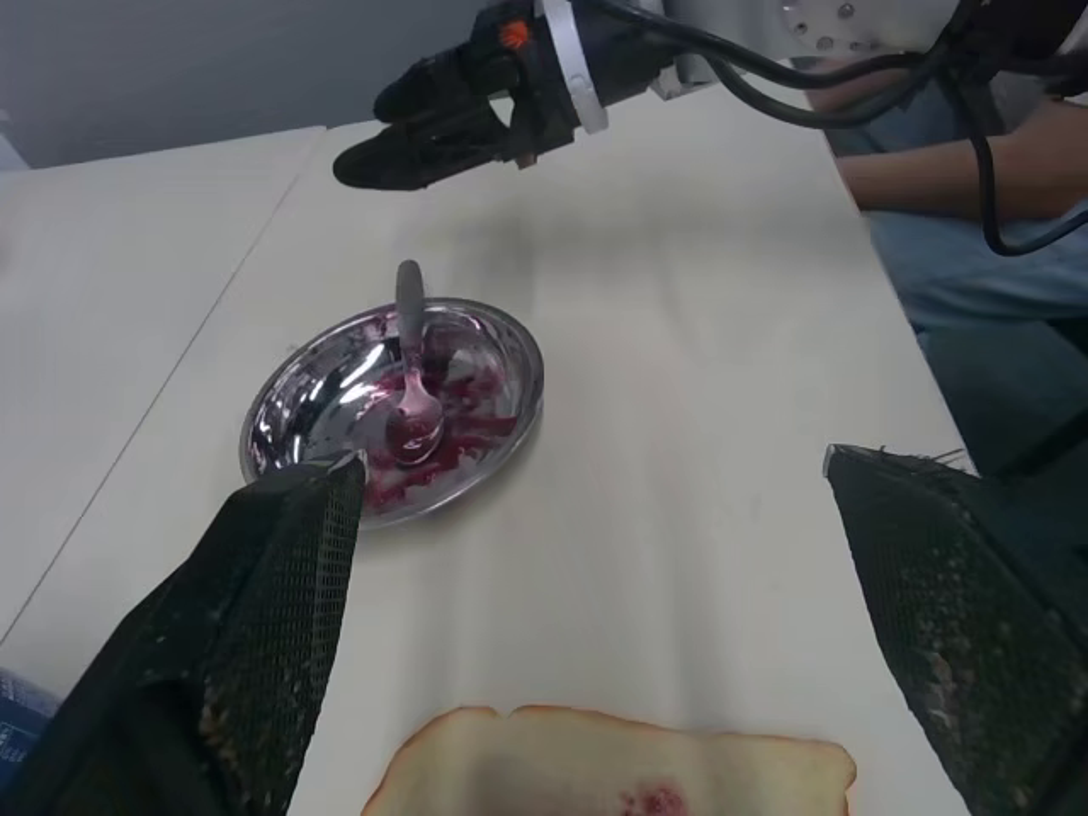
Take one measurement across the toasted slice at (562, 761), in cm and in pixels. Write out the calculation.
Real size: about 13.4 cm
Opposite edges: (391, 761), (852, 761)
Apparent size = 852 - 391 = 461 px
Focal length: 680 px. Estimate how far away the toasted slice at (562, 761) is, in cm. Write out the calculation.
Distance from the camera = focal length * real size / apparent size = 680 * 13.4 / 461 = 19.8 cm
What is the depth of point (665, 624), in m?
0.229
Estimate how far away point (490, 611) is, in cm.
24.5
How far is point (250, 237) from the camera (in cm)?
49.1
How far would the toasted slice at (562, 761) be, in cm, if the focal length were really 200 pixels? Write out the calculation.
Distance from the camera = focal length * real size / apparent size = 200 * 13.4 / 461 = 5.8 cm
